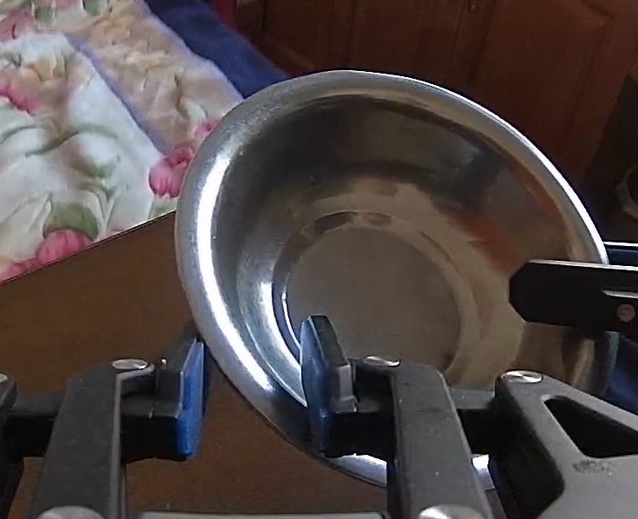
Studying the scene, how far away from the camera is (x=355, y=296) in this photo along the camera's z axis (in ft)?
0.683

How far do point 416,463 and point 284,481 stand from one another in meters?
0.192

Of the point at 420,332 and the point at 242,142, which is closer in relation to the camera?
the point at 242,142

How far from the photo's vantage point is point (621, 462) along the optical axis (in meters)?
0.074

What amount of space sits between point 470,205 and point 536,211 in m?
0.023

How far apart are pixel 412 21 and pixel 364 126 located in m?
1.268

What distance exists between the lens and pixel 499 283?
0.699 feet

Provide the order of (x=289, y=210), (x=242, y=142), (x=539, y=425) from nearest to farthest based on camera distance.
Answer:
(x=539, y=425)
(x=242, y=142)
(x=289, y=210)

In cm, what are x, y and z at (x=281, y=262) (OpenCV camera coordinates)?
(-1.1, 0.1, 20.0)

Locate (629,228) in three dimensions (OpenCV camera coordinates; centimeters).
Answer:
(68.9, -5.3, 131.4)

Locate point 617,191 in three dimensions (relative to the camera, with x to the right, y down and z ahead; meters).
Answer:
(0.665, -0.134, 1.323)

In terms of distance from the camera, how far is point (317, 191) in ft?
0.686

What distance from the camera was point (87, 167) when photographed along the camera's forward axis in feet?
2.510

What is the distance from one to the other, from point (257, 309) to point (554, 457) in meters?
0.119

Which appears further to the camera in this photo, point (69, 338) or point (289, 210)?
point (69, 338)

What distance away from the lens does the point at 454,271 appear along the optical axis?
0.218 m

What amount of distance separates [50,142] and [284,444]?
2.178ft

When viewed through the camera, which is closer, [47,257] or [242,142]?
[242,142]

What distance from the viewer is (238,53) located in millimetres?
1025

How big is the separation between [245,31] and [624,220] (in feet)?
3.846

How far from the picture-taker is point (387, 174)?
21.7 centimetres

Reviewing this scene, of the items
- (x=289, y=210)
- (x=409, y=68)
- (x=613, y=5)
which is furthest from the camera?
(x=409, y=68)

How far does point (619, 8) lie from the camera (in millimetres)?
970
